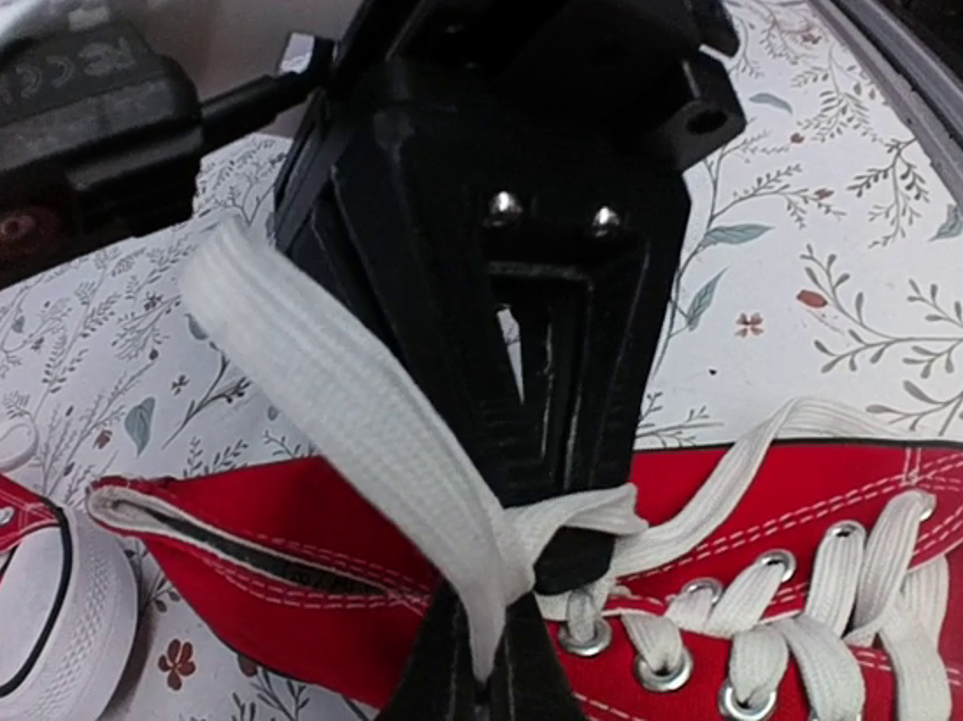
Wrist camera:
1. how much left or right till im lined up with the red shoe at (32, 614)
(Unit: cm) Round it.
13 cm left
